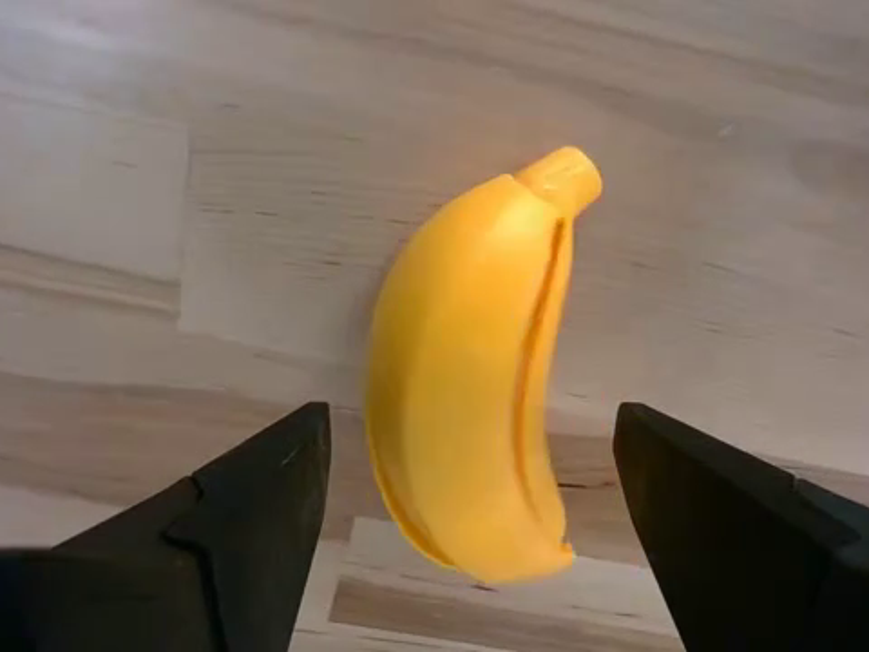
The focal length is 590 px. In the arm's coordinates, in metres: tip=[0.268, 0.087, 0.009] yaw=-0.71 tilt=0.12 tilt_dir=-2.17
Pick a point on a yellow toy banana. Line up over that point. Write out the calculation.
Yellow toy banana: at (469, 305)
Where the gripper would land: (485, 433)
Gap right in the image ~ -0.004 m
Gap up in the image ~ 0.027 m
Image right, in the arm's axes = (cos(yaw), sin(yaw)) = (cos(-0.71), sin(-0.71)) = (0.758, -0.652)
Image up, in the arm's axes = (-sin(yaw), cos(yaw)) = (0.652, 0.758)
Move = gap right * image right + gap up * image up = -0.004 * (0.758, -0.652) + 0.027 * (0.652, 0.758) = (0.015, 0.023) m
Goal = tip + move = (0.268, 0.087) + (0.015, 0.023) = (0.283, 0.110) m
Distance to move = sqrt(0.015**2 + 0.023**2) = 0.027 m
Already lined up (within 0.02 m)? 0.027 >= 0.02, so no
